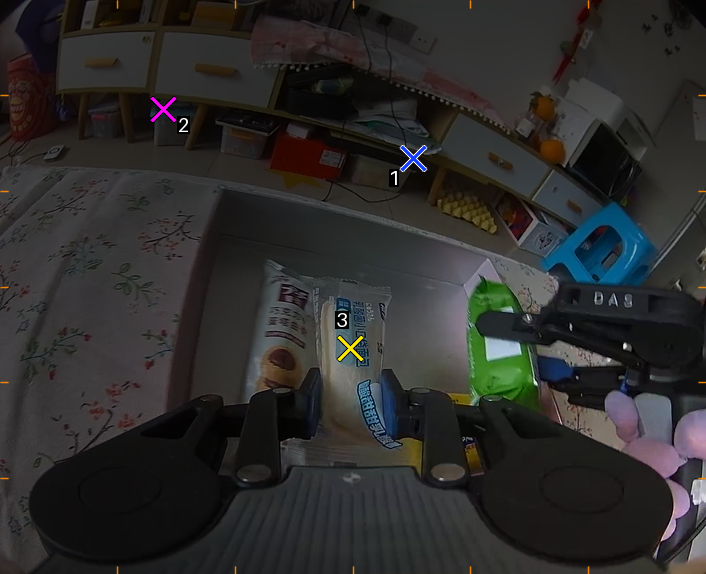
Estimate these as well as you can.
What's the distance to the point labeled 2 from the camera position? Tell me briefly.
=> It's 76.9 cm away.
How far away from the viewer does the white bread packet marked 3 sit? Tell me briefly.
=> About 14.5 cm from the camera.
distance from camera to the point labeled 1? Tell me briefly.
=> I'd say 98.2 cm.
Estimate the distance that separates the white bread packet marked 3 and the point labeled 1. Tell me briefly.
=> Straight line: 98.6 cm.
